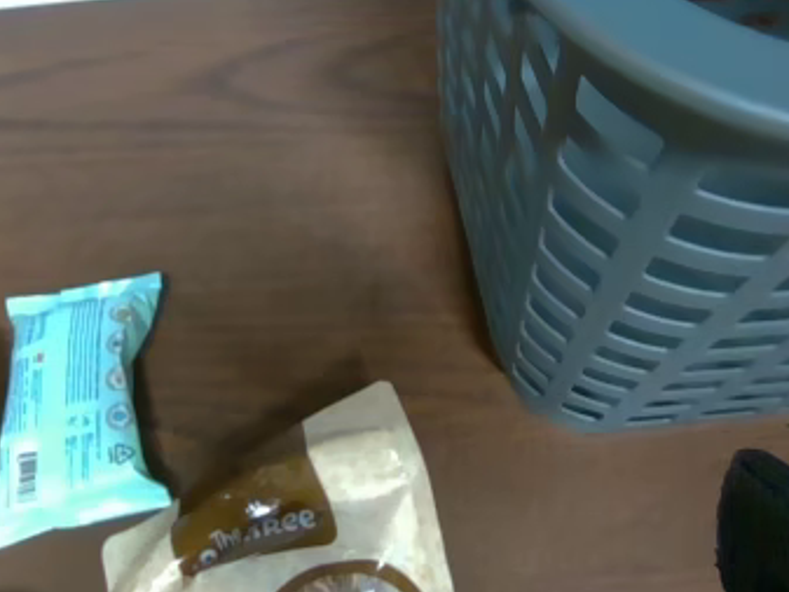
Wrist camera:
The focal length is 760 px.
Slicing the image top to bottom at a point between the teal packet located at (76, 480) and the brown snack pouch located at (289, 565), would the teal packet located at (76, 480) be in the right or left half?
=> left
If you stood facing the lens, would the brown snack pouch be on your right compared to the teal packet located at (76, 480)?
=> no
